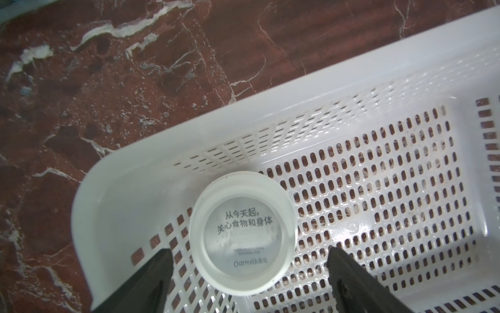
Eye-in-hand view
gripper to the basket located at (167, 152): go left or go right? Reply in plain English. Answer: To grasp the basket located at (167, 152), the jaws have to slide left.
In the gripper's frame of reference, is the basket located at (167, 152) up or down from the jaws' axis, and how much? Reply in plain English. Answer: The up/down move of the end effector in its own frame that lines it up with the basket located at (167, 152) is 5.1 cm up.
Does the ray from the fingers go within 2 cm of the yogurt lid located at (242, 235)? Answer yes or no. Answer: yes
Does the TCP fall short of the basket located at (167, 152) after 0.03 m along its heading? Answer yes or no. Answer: no
